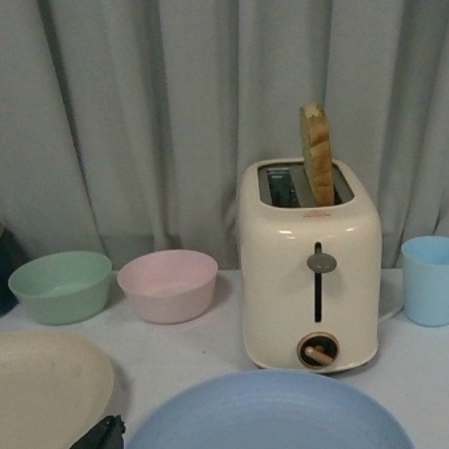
If the toaster were dragged vertically to the bottom of the photo, would the bottom-left quarter contain it? Answer: no
If a hand at the photo's centre reaches for the toaster, does it go right or left? Answer: right
